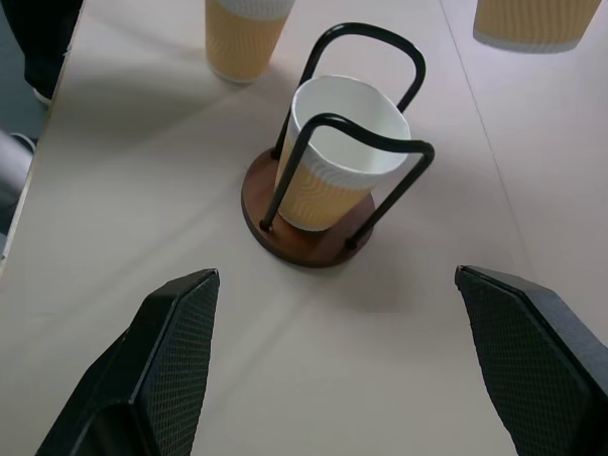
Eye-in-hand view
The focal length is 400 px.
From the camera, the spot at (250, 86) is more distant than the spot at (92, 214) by 9.5 cm.
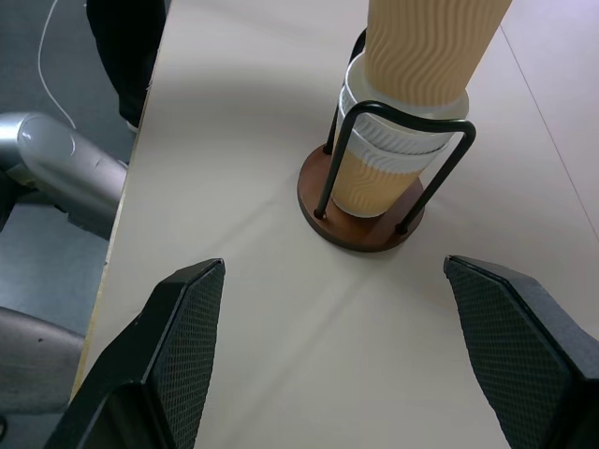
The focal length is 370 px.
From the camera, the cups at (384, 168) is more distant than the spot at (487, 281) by 13.5 cm.
